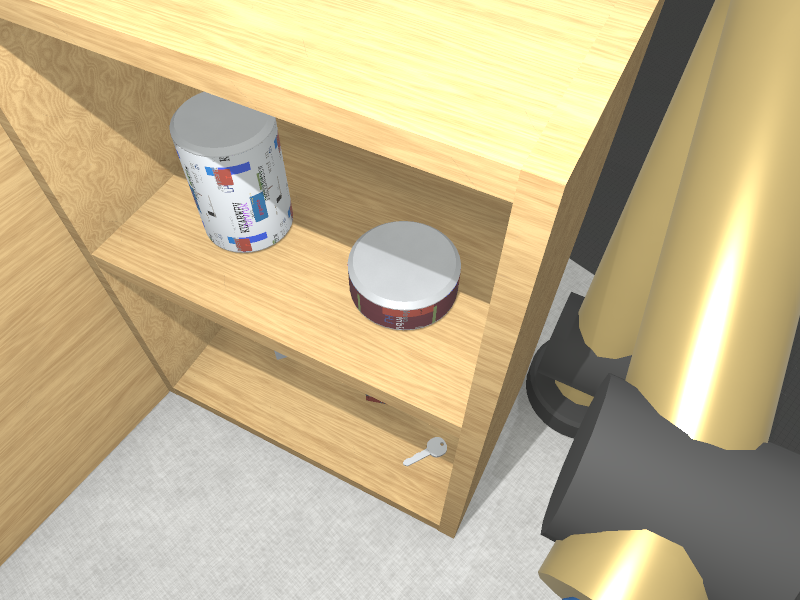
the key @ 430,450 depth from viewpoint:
656 mm
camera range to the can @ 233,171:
435 mm
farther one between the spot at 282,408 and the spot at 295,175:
The spot at 282,408
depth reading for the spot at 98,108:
457 mm
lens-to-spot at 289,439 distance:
665 mm
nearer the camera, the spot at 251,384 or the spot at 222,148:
The spot at 222,148
